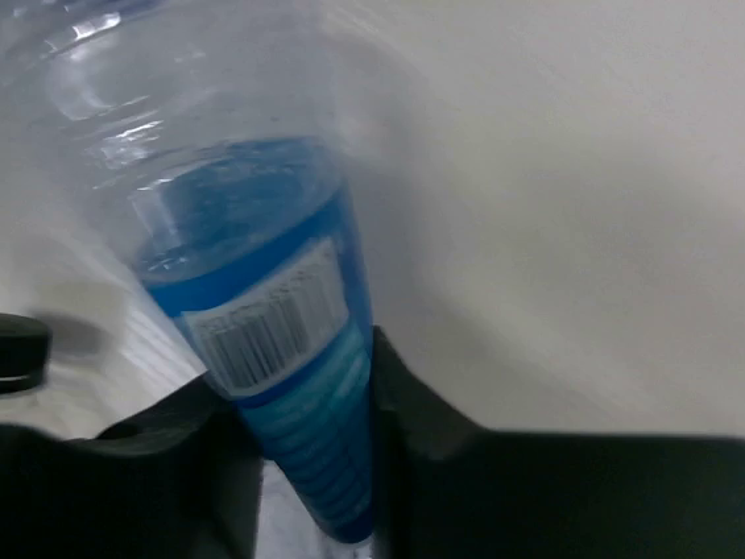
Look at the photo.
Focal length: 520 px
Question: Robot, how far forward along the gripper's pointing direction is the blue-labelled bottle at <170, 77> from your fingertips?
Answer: around 6.3 centimeters

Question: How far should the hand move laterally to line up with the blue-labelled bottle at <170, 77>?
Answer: left: 4.5 centimeters

